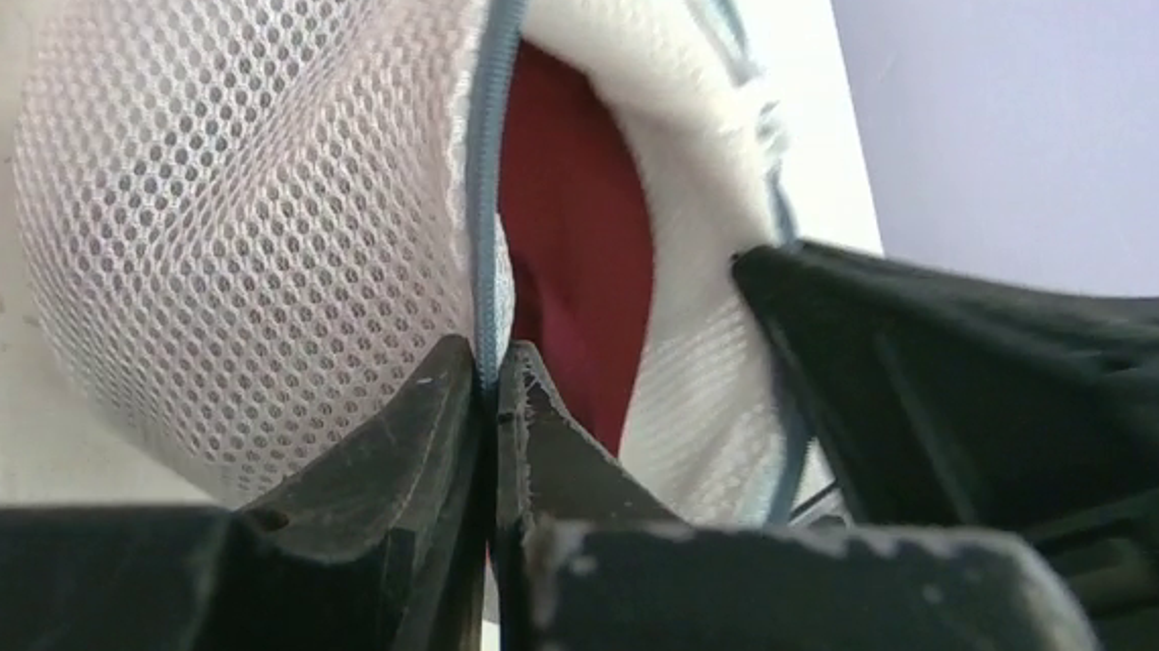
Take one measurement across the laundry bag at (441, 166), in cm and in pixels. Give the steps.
Physical span ≈ 17.4 cm
Edges: (20, 215), (779, 128)
Apparent span = sqrt((779 - 20)^2 + (215 - 128)^2) = 764 px
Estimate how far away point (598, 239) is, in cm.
23.5
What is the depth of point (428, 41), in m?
0.143
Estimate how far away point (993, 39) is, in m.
0.637
